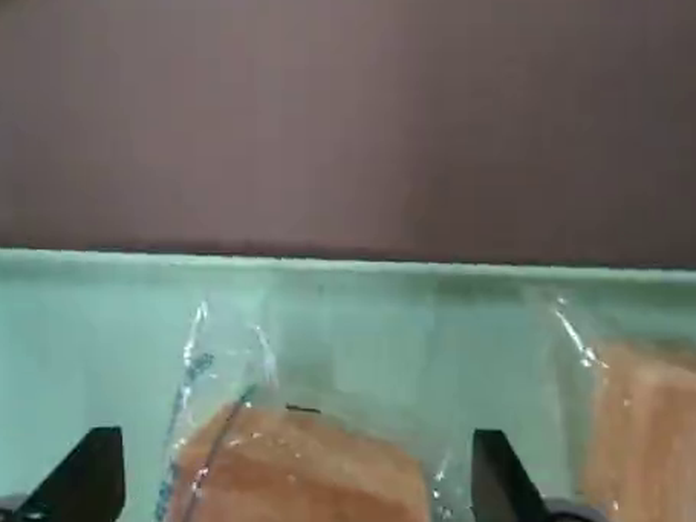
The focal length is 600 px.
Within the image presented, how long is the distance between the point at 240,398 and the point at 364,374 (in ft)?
0.148

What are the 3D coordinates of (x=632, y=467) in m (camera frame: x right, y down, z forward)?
(0.086, 0.062, 0.181)

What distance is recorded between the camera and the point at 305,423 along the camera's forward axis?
18.1cm

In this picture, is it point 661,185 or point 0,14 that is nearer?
point 661,185

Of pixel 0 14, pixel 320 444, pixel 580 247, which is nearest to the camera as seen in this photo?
pixel 320 444

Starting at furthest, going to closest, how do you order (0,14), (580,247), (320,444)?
(0,14) → (580,247) → (320,444)

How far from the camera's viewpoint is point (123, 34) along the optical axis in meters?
0.207

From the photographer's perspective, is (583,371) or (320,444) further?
(583,371)

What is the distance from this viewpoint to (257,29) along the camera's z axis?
0.659 feet

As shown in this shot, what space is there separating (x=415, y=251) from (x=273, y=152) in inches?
2.34

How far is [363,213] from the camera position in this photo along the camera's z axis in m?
0.201

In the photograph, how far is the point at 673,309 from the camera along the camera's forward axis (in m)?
0.191

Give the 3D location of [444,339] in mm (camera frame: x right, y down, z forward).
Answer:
(32, 26, 200)

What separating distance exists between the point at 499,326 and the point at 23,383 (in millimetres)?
176

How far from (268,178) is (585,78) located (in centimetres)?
10.8

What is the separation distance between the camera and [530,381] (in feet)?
0.646

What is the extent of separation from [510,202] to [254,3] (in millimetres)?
110

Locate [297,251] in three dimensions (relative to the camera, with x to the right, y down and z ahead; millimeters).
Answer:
(-17, -3, 205)

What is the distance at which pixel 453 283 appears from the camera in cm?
19.8

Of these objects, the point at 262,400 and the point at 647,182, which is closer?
the point at 647,182

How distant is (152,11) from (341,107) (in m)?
0.077

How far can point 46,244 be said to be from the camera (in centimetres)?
21.7

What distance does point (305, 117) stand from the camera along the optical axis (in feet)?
0.660
